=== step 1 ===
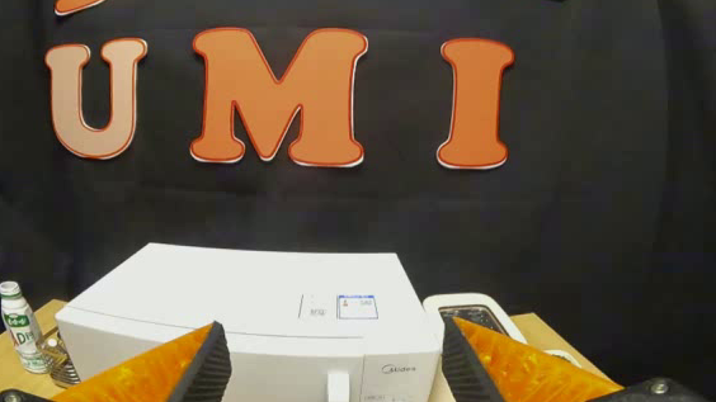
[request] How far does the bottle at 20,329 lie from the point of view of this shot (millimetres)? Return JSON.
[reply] {"estimate_mm": 454}
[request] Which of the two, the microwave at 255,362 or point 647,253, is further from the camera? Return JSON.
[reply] {"estimate": "point 647,253"}
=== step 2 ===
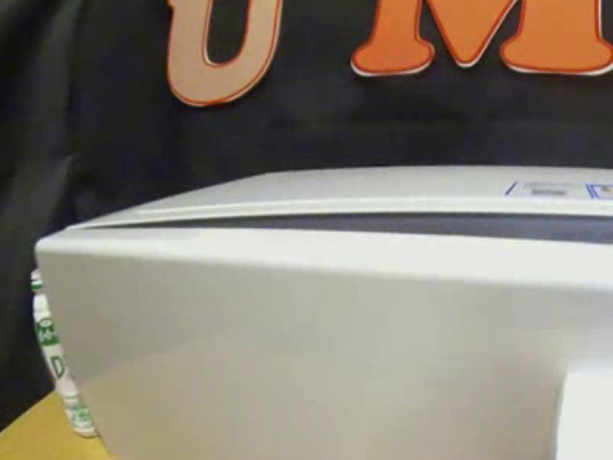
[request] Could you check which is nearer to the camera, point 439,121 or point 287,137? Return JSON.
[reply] {"estimate": "point 439,121"}
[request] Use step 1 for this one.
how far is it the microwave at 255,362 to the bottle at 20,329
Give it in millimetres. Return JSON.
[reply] {"estimate_mm": 441}
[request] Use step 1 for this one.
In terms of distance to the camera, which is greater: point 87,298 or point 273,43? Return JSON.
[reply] {"estimate": "point 273,43"}
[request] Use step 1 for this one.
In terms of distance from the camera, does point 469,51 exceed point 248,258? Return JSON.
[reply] {"estimate": true}
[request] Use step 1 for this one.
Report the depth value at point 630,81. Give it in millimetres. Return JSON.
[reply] {"estimate_mm": 780}
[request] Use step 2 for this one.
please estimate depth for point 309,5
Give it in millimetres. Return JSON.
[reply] {"estimate_mm": 708}
